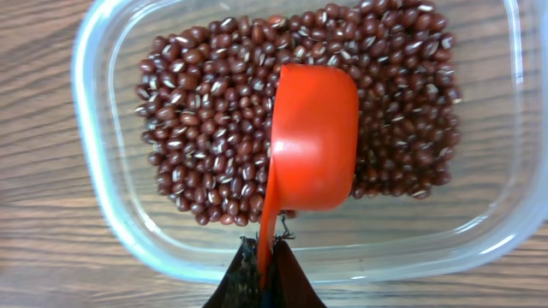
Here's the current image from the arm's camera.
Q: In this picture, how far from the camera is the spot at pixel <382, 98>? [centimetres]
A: 12.4 centimetres from the camera.
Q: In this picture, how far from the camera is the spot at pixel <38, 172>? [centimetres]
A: 20.2 centimetres from the camera.
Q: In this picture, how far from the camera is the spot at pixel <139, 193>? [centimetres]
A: 18.9 centimetres from the camera.
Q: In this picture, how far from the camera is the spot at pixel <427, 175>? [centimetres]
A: 12.5 centimetres from the camera.
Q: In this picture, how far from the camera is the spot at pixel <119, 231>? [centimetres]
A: 19.7 centimetres from the camera.
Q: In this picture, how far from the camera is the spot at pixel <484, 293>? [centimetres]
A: 15.9 centimetres from the camera.
